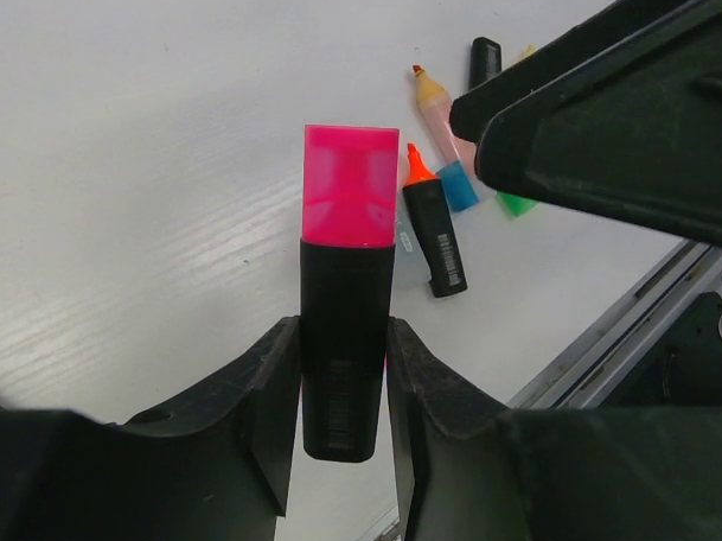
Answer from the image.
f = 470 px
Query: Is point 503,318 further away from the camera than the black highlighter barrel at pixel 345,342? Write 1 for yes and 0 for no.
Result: 1
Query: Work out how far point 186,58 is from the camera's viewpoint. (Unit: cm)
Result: 25.8cm
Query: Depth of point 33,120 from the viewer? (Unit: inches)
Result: 8.7in
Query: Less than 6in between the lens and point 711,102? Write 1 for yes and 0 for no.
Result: 1
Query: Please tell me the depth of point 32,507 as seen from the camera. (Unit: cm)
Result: 3.6cm
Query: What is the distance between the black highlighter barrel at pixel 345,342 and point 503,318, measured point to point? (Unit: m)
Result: 0.202m
